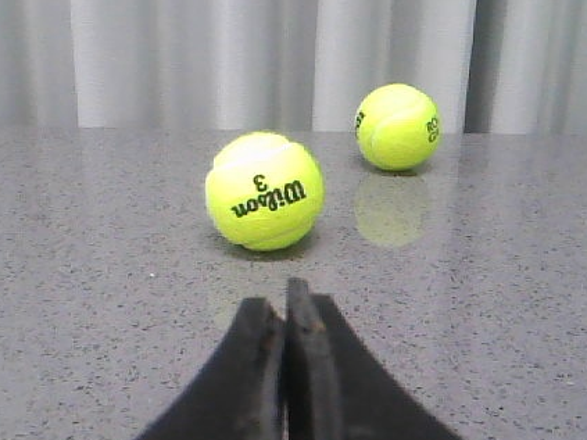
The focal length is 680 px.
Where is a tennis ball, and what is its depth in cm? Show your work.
Position in the image: (264, 188)
Endpoints: (211, 169), (317, 214)
Span in the image = √((317 - 211)² + (214 - 169)²) = 115 px
Real span ≈ 6.5 cm
Distance = focal length × real span / span in the image = 680 × 6.5 / 115 = 38.4 cm
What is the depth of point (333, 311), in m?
0.113
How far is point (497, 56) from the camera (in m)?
0.665
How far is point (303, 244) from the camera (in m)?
0.407
